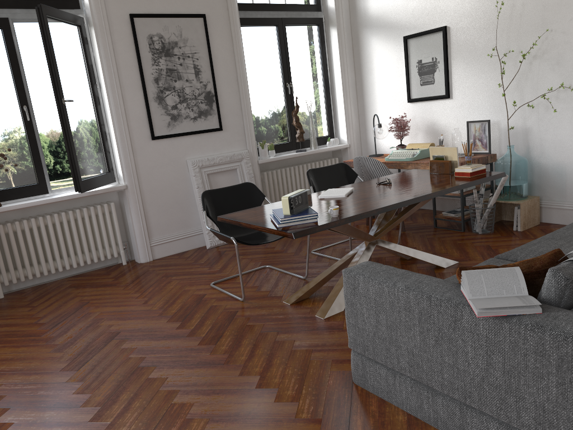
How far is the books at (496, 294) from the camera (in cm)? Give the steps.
Edge pixels: (462, 271), (541, 312)
Physical span ≈ 34.6 cm
Span in pixels = √((541 − 462)² + (312 − 271)²) = 89 px
Focal length ≈ 500 px
Distance from the camera = focal length × physical span ÷ span in pixels = 500 × 34.6 ÷ 89 = 194.4 cm
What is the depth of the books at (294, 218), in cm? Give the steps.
Edge pixels: (271, 216), (317, 216)
Physical span ≈ 31.1 cm
Span in pixels = 317 − 271 = 46 px
Distance from the camera = focal length × physical span ÷ span in pixels = 500 × 31.1 ÷ 46 = 338.0 cm
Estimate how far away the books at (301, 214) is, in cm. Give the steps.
Edge pixels: (274, 216), (315, 211)
Physical span ≈ 27.6 cm
Span in pixels = √((315 − 274)² + (216 − 211)²) = 41 px
Distance from the camera = focal length × physical span ÷ span in pixels = 500 × 27.6 ÷ 41 = 336.6 cm
